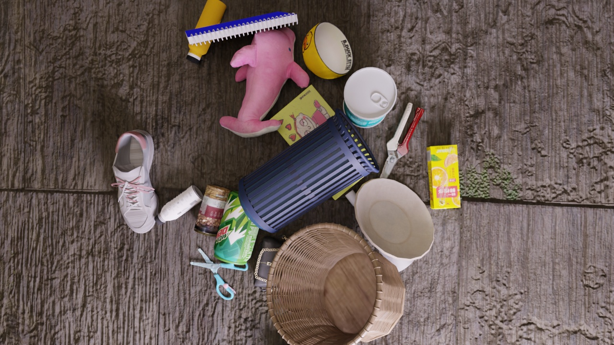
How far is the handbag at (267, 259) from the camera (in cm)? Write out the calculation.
Edges: (274, 237), (255, 286)
Physical size ≈ 11.4 cm
Size in the image = √((274 - 255)² + (286 - 237)²) = 53 px
Focal length ≈ 440 px
Distance from the camera = focal length × physical size / size in the image = 440 × 11.4 / 53 = 94.6 cm
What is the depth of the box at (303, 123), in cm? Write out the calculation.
Edges: (290, 102), (356, 182)
Physical size ≈ 22.5 cm
Size in the image = √((356 - 290)² + (182 - 102)²) = 104 px
Distance from the camera = focal length × physical size / size in the image = 440 × 22.5 / 104 = 95.2 cm
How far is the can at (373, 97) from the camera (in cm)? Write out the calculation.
Edges: (370, 66), (370, 127)
Physical size ≈ 12.5 cm
Size in the image = 127 - 66 = 61 px
Distance from the camera = focal length × physical size / size in the image = 440 × 12.5 / 61 = 90.2 cm
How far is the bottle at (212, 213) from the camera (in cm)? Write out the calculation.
Edges: (218, 186), (203, 234)
Physical size ≈ 11.1 cm
Size in the image = √((218 - 203)² + (234 - 186)²) = 50 px
Distance from the camera = focal length × physical size / size in the image = 440 × 11.1 / 50 = 97.7 cm
